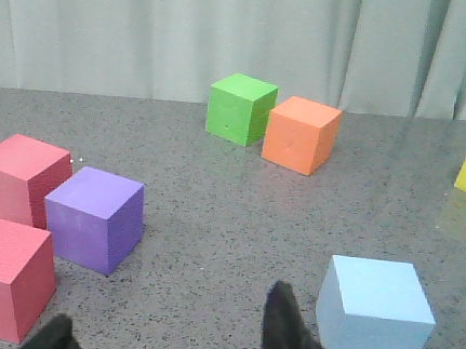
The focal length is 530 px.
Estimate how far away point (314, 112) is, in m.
0.59
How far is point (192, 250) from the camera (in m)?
0.48
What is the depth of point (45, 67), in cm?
71.8
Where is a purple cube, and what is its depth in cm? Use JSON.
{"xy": [96, 207], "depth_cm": 42.1}
